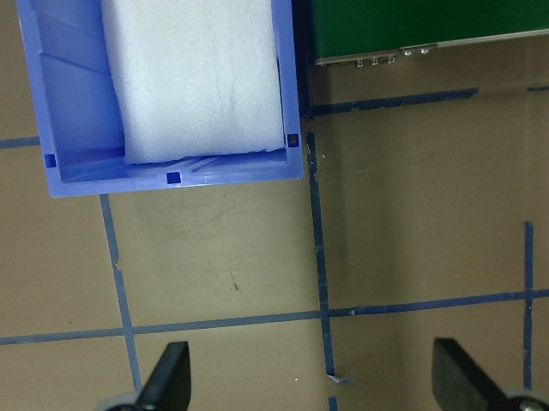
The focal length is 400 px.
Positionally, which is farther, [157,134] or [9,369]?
[9,369]

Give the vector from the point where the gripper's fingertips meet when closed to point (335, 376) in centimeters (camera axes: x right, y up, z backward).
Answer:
(5.9, -15.4, -33.0)

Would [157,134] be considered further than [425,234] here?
No

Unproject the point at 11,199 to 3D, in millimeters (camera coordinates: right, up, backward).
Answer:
(-308, 7, -456)

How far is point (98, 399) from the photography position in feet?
1.646

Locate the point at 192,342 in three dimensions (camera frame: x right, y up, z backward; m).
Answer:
(-0.105, -0.168, -0.485)

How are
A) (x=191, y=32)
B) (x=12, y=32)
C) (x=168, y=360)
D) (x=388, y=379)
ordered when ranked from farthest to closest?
(x=388, y=379)
(x=12, y=32)
(x=191, y=32)
(x=168, y=360)

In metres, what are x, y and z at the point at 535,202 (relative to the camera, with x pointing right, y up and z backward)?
(0.291, 0.003, -0.448)

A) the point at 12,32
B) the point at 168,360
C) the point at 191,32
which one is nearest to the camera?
the point at 168,360

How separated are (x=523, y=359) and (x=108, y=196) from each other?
534mm

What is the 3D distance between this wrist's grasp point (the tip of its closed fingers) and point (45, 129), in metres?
0.268

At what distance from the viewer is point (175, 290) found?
47.3cm

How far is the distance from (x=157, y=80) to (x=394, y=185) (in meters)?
0.276

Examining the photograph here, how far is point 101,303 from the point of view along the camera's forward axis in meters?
0.478

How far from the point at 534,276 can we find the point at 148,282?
0.455 meters

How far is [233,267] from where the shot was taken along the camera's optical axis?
46.7 cm

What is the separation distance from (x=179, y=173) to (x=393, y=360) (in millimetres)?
354

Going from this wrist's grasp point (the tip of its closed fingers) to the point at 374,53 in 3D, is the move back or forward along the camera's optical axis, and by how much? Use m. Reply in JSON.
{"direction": "forward", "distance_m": 0.193}

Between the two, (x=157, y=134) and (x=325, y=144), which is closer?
(x=157, y=134)

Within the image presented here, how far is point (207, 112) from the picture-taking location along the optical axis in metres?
0.404

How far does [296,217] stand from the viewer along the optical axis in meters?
0.454

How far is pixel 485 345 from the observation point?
480 mm

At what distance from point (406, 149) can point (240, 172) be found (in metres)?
0.219

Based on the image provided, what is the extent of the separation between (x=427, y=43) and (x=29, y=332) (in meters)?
0.549

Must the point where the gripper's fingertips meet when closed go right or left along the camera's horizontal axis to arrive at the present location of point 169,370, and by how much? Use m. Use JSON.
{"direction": "left", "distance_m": 0.046}

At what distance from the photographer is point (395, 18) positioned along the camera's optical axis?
348 mm

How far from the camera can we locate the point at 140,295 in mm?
475
